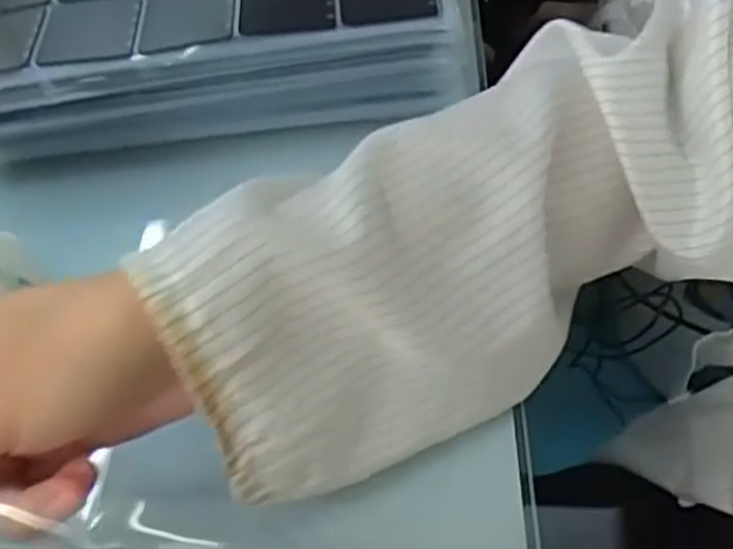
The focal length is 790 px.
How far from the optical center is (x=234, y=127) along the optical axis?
0.43 metres

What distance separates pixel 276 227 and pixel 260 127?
17.6cm

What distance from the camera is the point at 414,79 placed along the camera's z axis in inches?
16.12

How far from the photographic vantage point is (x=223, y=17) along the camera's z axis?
0.42 metres

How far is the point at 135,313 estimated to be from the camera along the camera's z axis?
241 millimetres

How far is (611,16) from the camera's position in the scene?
2.762 feet

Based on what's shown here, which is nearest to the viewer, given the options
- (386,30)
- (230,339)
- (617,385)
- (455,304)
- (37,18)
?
(230,339)

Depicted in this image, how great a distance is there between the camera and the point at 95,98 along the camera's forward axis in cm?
41.4

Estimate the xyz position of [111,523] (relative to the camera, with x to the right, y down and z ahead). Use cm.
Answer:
(-7.8, 7.6, 25.0)

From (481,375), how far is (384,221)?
69mm

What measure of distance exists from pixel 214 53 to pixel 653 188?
227mm

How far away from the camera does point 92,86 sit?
410 millimetres

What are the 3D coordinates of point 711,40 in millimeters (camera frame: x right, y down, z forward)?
(129, -87, 287)

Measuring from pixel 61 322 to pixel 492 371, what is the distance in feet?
0.49

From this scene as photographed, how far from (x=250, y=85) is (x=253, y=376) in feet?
0.66

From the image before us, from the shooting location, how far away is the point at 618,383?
107.2 cm

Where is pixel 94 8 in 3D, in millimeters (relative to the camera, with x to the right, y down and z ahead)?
(-149, -146, 436)

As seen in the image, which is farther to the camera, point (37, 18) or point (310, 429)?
point (37, 18)

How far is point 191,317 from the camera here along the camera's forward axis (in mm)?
244

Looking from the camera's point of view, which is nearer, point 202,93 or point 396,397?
point 396,397

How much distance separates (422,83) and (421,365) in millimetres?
187

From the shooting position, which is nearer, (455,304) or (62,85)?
(455,304)

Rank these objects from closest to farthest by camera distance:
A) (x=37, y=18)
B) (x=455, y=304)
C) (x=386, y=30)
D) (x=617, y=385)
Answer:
(x=455, y=304)
(x=386, y=30)
(x=37, y=18)
(x=617, y=385)
